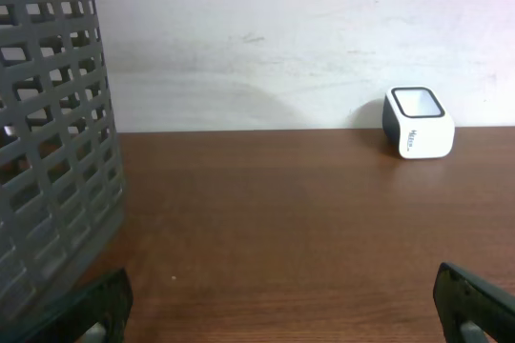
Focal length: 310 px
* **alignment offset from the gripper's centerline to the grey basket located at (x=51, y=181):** Left: 19.0 cm, then down: 4.5 cm.
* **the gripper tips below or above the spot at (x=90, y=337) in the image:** Above.
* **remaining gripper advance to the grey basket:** 15.0 cm.
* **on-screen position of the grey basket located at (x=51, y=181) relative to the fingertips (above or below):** Above.
